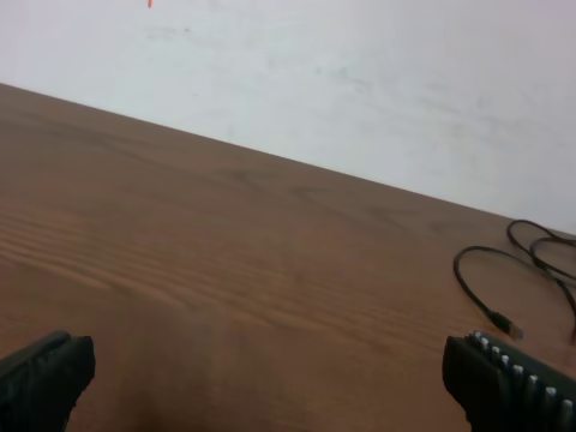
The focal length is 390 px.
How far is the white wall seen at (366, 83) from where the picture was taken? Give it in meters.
The white wall seen at (366, 83) lies at roughly 0.562 m from the camera.
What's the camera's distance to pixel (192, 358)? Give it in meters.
From the lens, pixel (192, 358) is about 0.277 m away.
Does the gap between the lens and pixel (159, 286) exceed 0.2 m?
yep
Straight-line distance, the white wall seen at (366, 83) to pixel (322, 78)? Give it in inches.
Between the white wall seen at (366, 83) and pixel (322, 78), the distance is 2.5 in.
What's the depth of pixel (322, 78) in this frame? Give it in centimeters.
From where the picture was taken, pixel (322, 78) is about 55.9 cm away.
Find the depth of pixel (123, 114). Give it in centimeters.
Seen from the camera, pixel (123, 114) lies at a depth of 59.3 cm.
